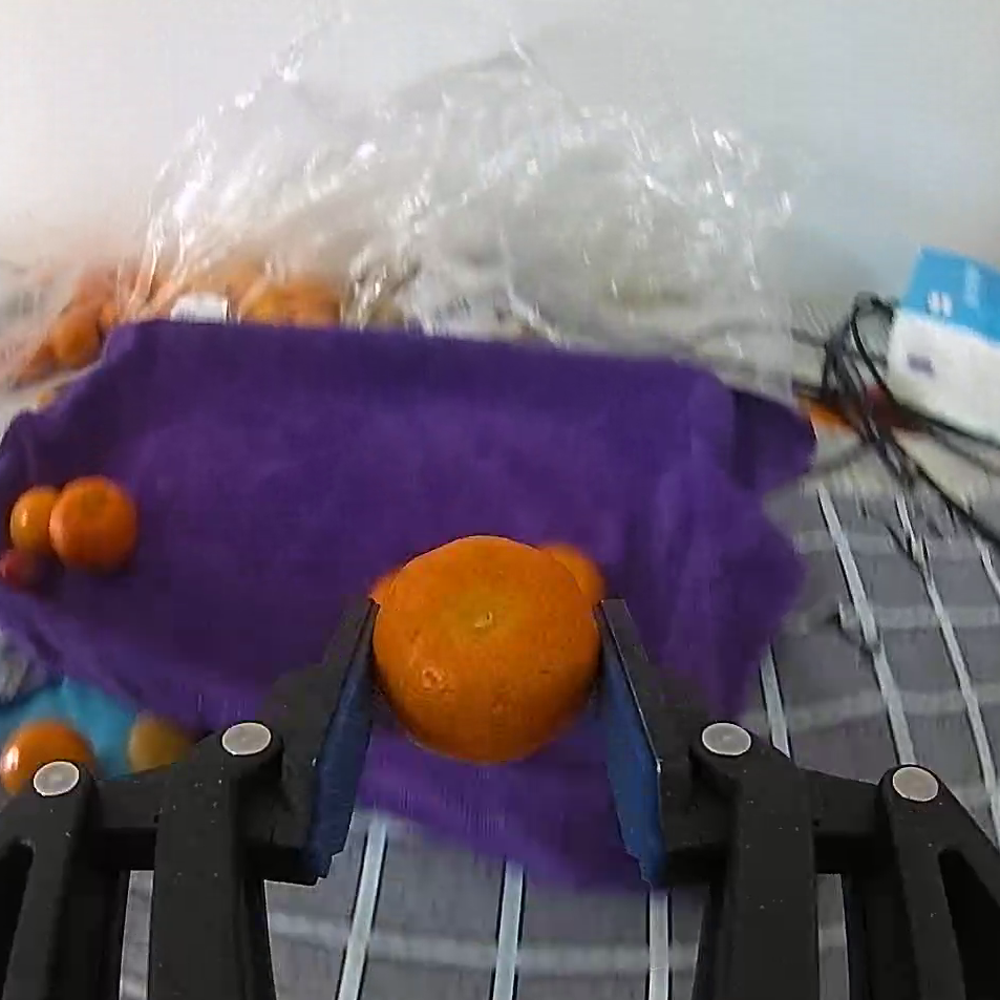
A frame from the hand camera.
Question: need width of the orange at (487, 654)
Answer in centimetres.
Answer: approximately 4 cm

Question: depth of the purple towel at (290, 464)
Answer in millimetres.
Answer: approximately 299 mm

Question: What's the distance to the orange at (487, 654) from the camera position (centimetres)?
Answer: approximately 9 cm

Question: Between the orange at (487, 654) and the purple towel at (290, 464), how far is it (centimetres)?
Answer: approximately 23 cm

